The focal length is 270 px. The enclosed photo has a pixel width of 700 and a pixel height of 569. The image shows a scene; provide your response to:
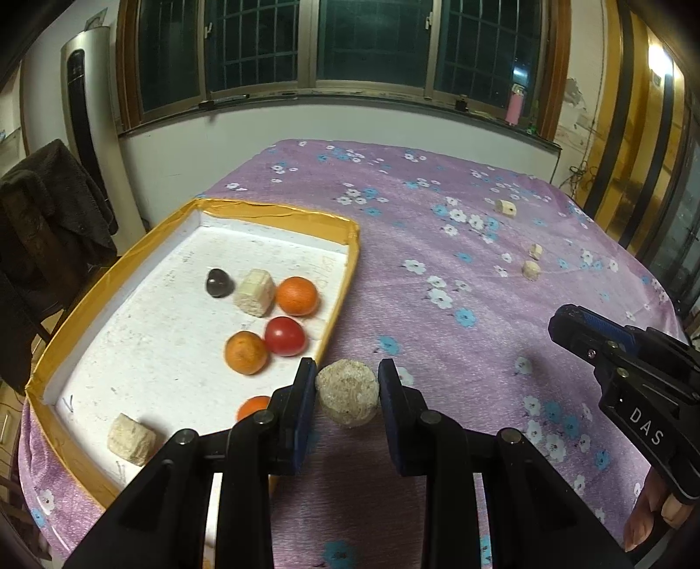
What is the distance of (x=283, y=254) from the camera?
0.275 meters

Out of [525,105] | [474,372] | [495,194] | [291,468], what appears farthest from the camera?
[525,105]

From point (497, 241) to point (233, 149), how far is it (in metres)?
1.385

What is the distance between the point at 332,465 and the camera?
0.140 metres

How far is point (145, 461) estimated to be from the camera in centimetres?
10.8

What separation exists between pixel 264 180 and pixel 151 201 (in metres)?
1.679

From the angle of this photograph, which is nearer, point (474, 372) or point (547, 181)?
point (474, 372)

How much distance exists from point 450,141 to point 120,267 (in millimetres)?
1322

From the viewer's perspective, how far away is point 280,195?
36.1 cm

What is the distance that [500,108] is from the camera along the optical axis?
0.941 m

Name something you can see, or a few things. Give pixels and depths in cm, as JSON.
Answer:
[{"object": "yellow tray", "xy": [280, 215], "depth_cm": 27.8}, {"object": "red tomato", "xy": [285, 336], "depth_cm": 17.9}, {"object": "pale round fruit", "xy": [347, 397], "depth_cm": 10.4}]

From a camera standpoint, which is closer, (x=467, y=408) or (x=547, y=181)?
(x=467, y=408)

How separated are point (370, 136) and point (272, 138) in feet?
1.599

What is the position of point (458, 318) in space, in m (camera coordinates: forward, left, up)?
(0.228, -0.100, -0.020)

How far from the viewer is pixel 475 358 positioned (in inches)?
7.81

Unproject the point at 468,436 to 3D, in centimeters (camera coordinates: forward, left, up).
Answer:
(6.9, -3.8, -4.3)

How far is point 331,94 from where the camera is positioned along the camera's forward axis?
978 mm

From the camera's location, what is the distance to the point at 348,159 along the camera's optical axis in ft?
1.563
